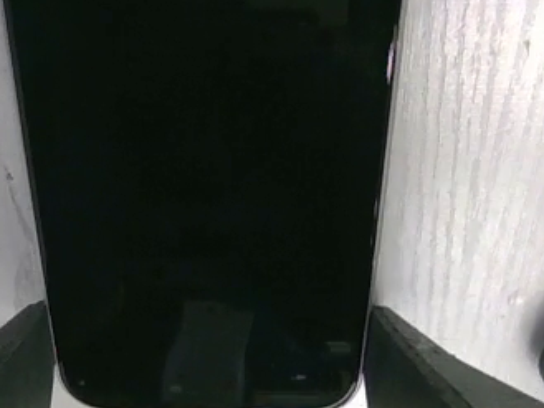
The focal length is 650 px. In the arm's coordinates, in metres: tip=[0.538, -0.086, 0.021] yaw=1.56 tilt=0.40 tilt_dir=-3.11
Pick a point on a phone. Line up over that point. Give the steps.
Phone: pixel (204, 119)
Where the gripper would land: (214, 319)
Error right in the picture ≈ -0.002 m
Error up in the picture ≈ 0.049 m
Picture right, in the arm's axes = (cos(yaw), sin(yaw)) = (cos(1.56), sin(1.56)) = (0.011, 1.000)
Picture up, in the arm's axes = (-sin(yaw), cos(yaw)) = (-1.000, 0.011)
Move = error right × picture right + error up × picture up = -0.002 × (0.011, 1.000) + 0.049 × (-1.000, 0.011) = (-0.049, -0.001) m
Target = tip + move = (0.538, -0.086) + (-0.049, -0.001) = (0.489, -0.087) m
Distance to move = √((-0.049)² + (-0.001)²) = 0.049 m
Lined up before moving (within 0.02 m)? 0.049 ≥ 0.02, so no
